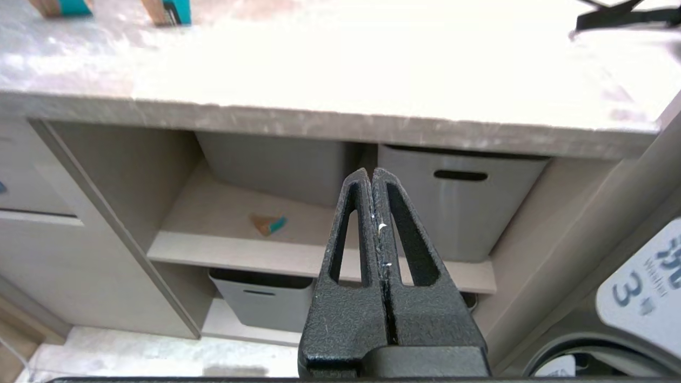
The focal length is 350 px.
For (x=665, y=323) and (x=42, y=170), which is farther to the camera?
(x=42, y=170)

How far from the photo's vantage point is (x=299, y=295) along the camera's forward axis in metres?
0.82

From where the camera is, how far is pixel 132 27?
1.615 ft

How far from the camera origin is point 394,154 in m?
0.50

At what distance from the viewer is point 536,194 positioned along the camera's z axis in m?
0.54

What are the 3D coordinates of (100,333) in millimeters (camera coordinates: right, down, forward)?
(-732, 431, 1039)

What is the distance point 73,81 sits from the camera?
0.39 metres

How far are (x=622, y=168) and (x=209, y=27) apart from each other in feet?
1.82

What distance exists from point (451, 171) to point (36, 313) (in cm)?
114.4

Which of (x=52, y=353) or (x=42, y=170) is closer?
(x=42, y=170)

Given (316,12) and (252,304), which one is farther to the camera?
(252,304)

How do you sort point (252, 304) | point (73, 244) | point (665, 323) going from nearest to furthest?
point (665, 323)
point (73, 244)
point (252, 304)

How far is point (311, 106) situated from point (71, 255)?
2.257ft

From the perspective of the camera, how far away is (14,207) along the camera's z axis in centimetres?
63.4

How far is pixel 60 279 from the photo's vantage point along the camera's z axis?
0.81m

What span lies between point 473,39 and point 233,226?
0.60 m

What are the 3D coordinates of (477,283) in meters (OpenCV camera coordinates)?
(0.275, 0.185, 0.692)

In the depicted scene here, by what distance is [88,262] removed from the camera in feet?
2.42

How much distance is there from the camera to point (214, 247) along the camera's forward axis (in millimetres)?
743

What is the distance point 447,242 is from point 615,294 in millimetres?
320

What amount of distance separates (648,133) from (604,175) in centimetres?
7.1

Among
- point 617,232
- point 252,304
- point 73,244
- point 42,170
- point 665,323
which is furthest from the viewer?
point 252,304

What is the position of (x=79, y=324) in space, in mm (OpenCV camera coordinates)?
(-803, 410, 1047)
